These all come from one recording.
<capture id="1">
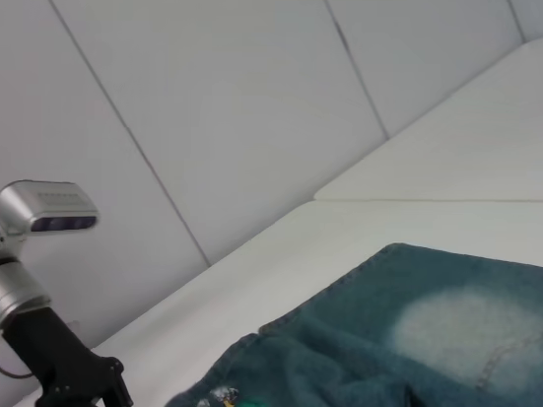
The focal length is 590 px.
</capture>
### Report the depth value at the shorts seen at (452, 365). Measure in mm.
Somewhere near 424 mm.

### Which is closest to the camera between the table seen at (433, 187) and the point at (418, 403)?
The closer one is the point at (418, 403).

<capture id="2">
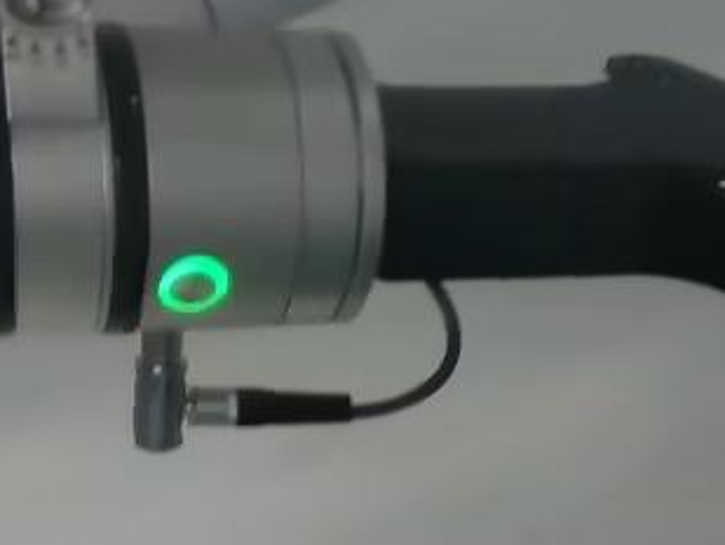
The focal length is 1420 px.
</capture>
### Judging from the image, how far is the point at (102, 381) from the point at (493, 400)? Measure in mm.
Best guess: 148 mm.

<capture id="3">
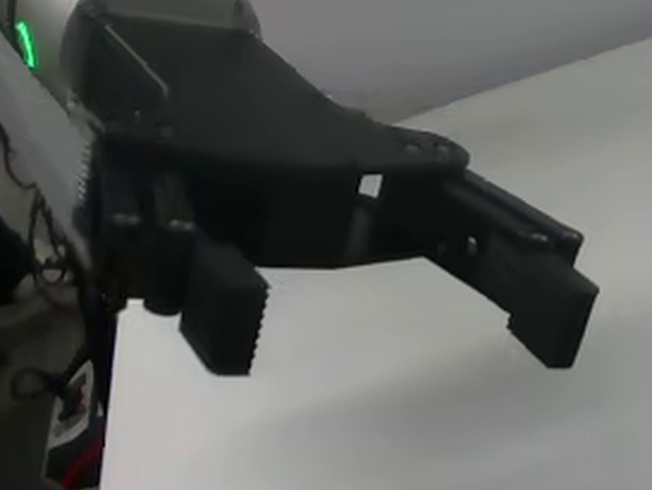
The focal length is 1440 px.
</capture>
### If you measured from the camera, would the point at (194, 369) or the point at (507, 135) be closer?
Pretty sure it's the point at (194, 369).

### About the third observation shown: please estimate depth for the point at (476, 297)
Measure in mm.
Looks like 594 mm.

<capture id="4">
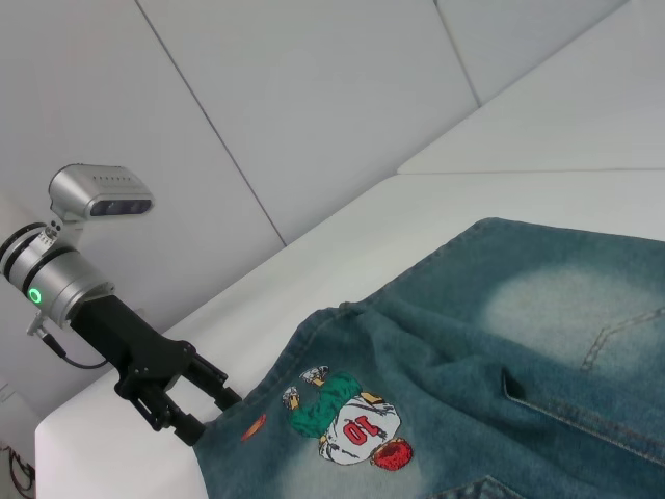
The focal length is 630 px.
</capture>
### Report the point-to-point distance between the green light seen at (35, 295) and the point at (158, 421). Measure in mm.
Close to 155 mm.

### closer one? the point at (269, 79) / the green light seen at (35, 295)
It looks like the green light seen at (35, 295) is nearer.

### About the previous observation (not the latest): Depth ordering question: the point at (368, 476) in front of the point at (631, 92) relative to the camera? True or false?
True.

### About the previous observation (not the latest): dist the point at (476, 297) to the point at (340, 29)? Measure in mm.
~247 mm

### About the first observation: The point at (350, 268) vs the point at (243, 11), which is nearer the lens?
The point at (350, 268) is nearer.

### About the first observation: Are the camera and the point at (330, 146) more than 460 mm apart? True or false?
True.

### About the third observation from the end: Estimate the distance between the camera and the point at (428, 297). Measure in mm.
507 mm or so.

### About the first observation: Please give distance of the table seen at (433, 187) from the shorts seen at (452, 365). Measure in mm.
I'd say 359 mm.

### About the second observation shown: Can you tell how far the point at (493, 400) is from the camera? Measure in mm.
It's about 458 mm away.

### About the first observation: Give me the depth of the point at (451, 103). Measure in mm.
Close to 1047 mm.

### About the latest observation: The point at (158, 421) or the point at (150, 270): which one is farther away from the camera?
My answer is the point at (150, 270).

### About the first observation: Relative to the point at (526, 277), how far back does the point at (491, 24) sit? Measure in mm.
Roughly 645 mm farther from the camera.

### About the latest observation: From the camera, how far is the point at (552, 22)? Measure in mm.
1029 mm.

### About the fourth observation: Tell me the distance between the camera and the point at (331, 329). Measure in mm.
It's about 557 mm away.

